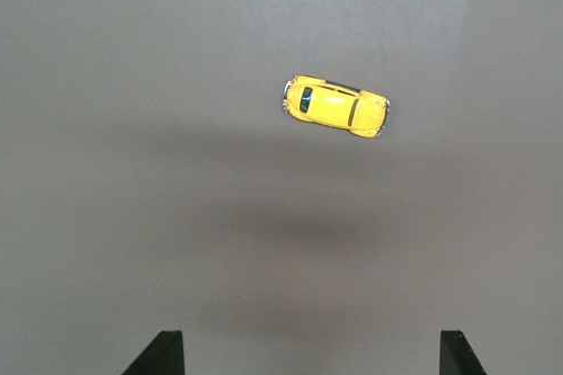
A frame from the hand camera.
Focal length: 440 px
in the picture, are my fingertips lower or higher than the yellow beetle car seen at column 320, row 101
In the picture, the fingertips appear lower than the yellow beetle car seen at column 320, row 101.

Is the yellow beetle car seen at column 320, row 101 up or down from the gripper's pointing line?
Move the gripper up.

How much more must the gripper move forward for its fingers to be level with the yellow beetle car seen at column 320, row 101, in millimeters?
Around 288 mm to go.

